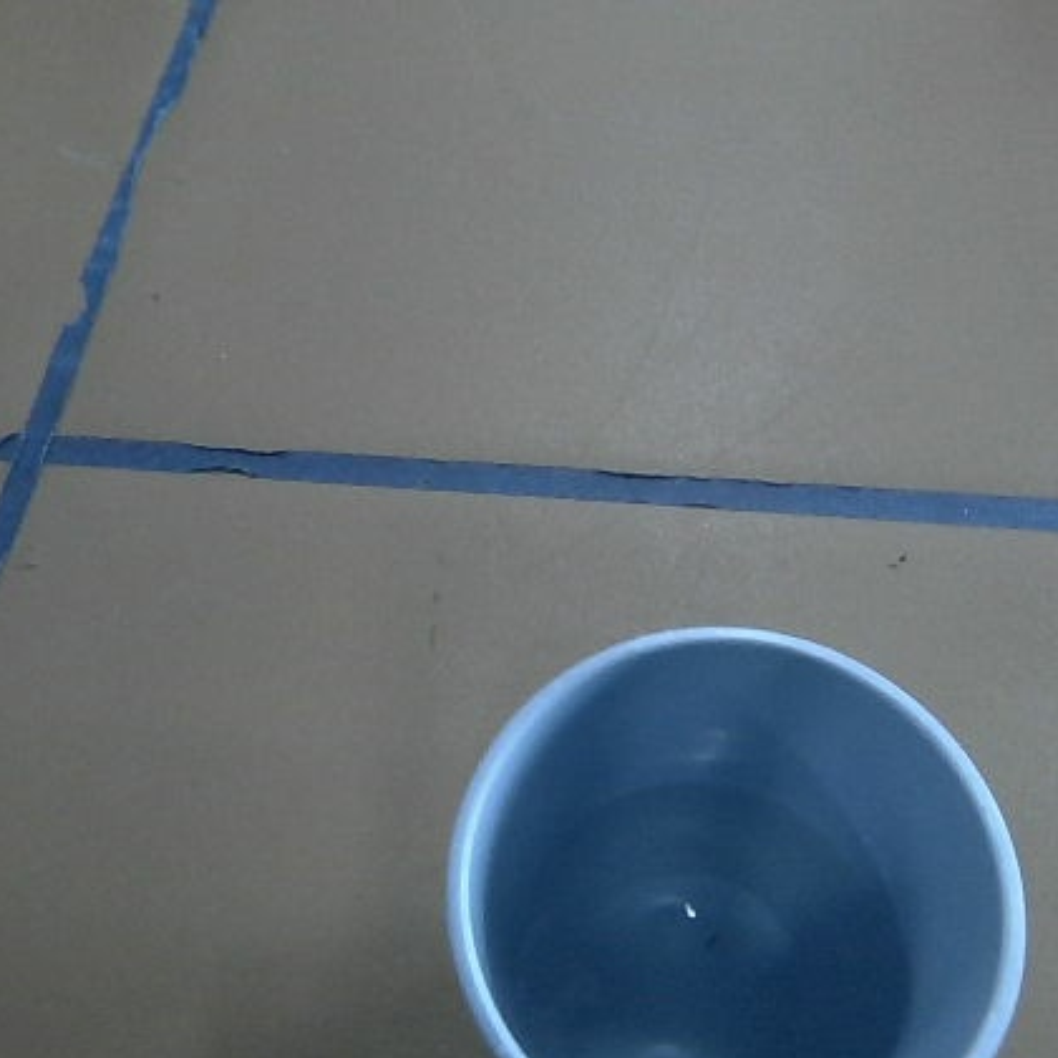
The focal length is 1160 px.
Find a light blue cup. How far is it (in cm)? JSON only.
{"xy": [736, 893], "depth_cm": 24.6}
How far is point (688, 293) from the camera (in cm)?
35.0
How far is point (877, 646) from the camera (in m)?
0.293
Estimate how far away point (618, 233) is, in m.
0.362
